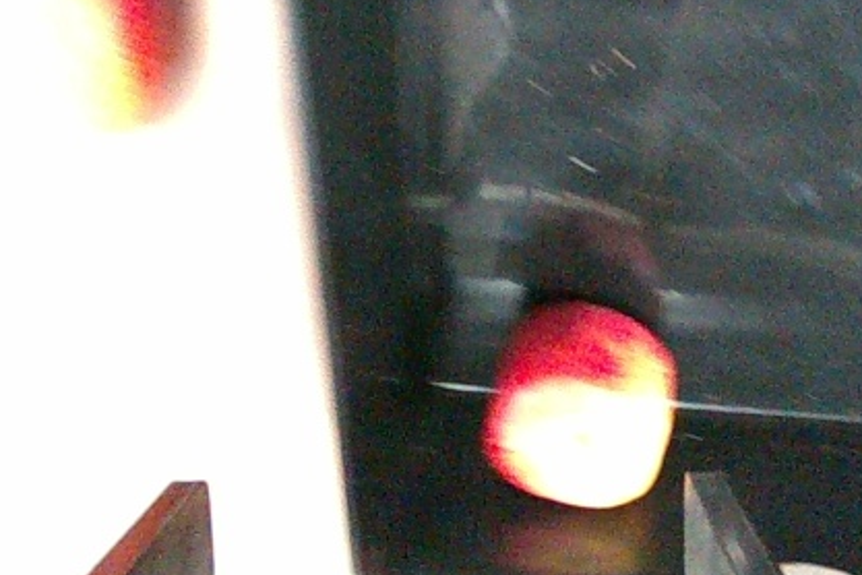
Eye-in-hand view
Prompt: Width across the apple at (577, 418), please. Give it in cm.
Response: 6.6 cm.

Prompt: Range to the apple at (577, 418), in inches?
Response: 11.4 in.

